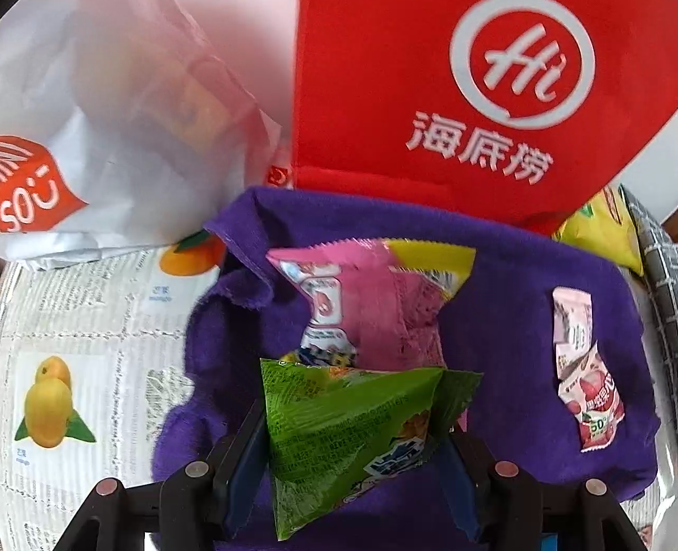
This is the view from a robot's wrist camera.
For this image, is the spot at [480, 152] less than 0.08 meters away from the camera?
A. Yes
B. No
B
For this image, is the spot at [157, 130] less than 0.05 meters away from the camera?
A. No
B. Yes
A
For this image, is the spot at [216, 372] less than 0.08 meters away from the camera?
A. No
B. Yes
A
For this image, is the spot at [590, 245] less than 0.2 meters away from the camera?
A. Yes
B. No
B
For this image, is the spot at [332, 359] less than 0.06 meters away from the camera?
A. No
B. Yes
A
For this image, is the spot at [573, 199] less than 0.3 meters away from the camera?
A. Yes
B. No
A
